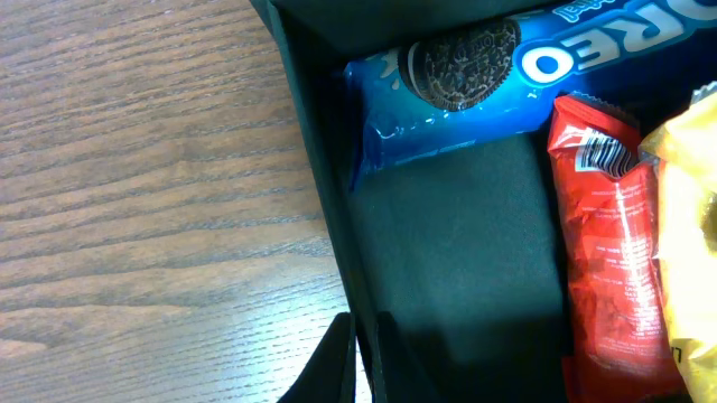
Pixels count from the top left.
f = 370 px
Need the vertical delta between the gripper's pointing axis and the yellow packet at column 683, row 141 in tool coordinates.
Jog 1.8 inches up.

the depth at the yellow packet at column 683, row 141?
About 3.5 inches from the camera.

Tell me how to nudge the arm so it's aiming right at the blue biscuit packet at column 459, row 90.
1.4 inches right and 2.0 inches up.

What's the planar correction from the current tool axis to the barcode at column 603, row 156?
3.3 inches right and 1.2 inches up in the gripper frame.

How far does the TCP still need to travel forward to reach the level of the barcode at column 603, row 156?
Estimated 1.9 inches.

How far forward must the end effector still travel before its fingertips draw level with the blue biscuit packet at column 459, row 90?
Around 2.3 inches to go.

